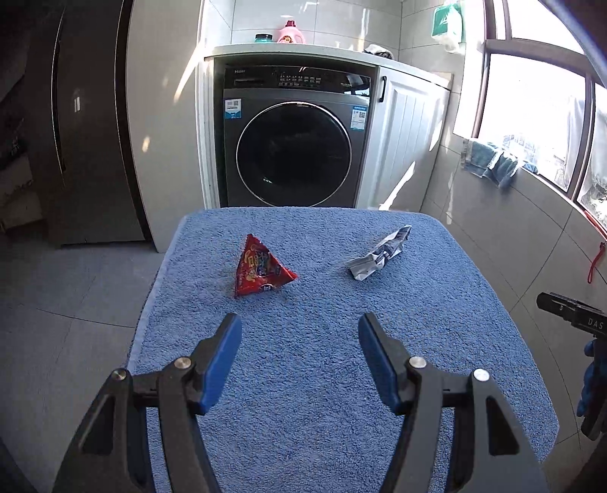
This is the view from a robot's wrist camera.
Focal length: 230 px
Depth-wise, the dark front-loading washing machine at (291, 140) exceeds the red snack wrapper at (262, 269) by 55.1 centimetres.
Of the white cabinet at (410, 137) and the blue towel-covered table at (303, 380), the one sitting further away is the white cabinet.
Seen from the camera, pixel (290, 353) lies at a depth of 24.3 centimetres.
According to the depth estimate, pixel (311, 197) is 103.0 centimetres from the camera.
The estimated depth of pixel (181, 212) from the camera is 94.5 centimetres.
